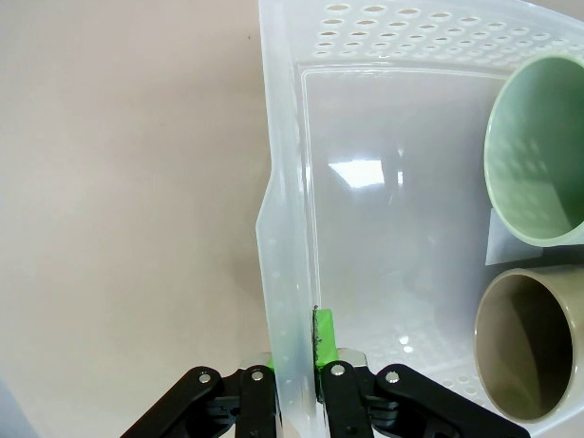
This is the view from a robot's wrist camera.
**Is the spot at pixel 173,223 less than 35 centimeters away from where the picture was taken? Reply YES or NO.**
YES

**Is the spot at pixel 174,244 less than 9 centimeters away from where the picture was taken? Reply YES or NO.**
NO

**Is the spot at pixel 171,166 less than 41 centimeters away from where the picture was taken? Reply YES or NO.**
YES

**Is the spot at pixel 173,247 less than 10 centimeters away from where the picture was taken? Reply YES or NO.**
NO

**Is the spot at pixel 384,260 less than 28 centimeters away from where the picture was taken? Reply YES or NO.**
YES

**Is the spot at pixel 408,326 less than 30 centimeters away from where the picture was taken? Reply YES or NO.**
YES

